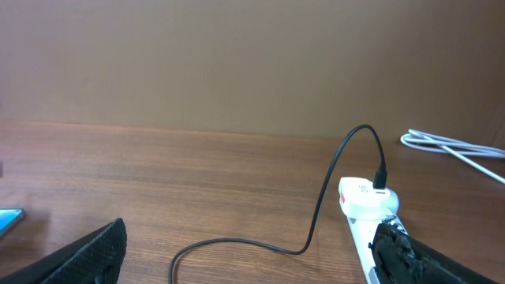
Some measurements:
Tell me the sideways distance I'd have to cover to line up with the phone. Tell me briefly. Answer: About 32.5 centimeters left, I think.
How far ahead of the fingertips is the phone, measured along the gripper's pointing direction? Tell me briefly. Answer: The phone: 20.0 centimeters.
